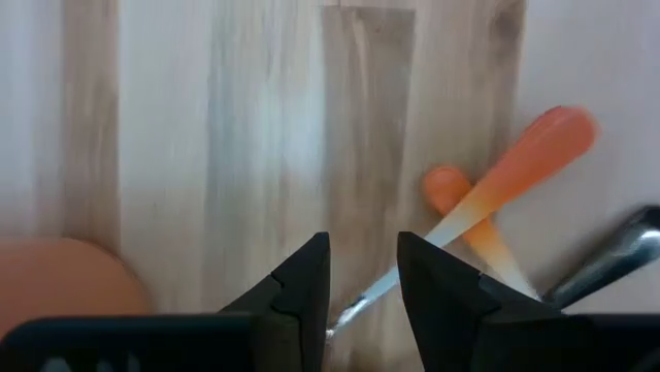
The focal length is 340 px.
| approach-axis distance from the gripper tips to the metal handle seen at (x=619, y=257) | 2.1 centimeters |
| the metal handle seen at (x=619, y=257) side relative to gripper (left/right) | Right |
